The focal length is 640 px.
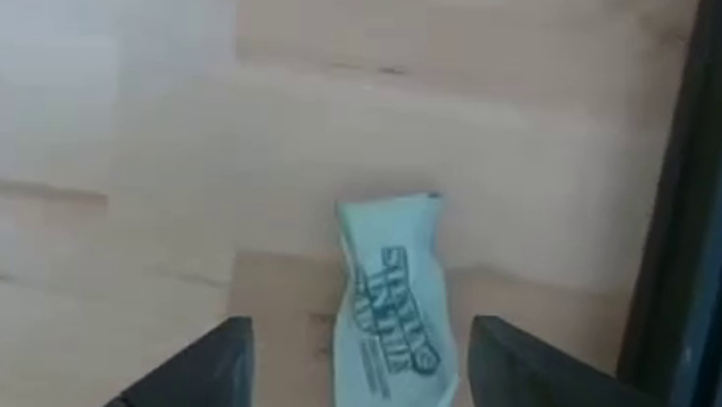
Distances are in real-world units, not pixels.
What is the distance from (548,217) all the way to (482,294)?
2.6cm

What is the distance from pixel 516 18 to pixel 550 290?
0.231ft

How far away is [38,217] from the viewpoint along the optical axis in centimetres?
14.4

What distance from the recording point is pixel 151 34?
14.5cm

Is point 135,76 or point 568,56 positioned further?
point 568,56

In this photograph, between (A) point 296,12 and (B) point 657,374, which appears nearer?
(A) point 296,12

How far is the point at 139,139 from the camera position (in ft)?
0.483

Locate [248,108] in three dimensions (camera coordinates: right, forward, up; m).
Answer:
(-0.027, 0.152, 0.022)

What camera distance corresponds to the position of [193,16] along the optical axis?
0.147m

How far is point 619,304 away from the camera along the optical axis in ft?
0.595

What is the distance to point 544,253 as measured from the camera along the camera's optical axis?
0.174 m

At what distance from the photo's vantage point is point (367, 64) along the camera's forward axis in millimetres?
157

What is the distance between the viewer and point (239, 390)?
0.087m

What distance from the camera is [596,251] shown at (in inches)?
6.98

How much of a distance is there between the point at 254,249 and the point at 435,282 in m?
0.046

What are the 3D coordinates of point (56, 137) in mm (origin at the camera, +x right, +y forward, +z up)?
(-70, 143, 15)

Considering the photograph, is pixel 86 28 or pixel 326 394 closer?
pixel 86 28

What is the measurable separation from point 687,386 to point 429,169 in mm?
86

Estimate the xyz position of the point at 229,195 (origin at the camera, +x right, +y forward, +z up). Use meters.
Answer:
(-0.032, 0.154, 0.002)

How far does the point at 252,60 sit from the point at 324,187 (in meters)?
0.035

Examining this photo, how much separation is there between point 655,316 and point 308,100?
0.107 meters
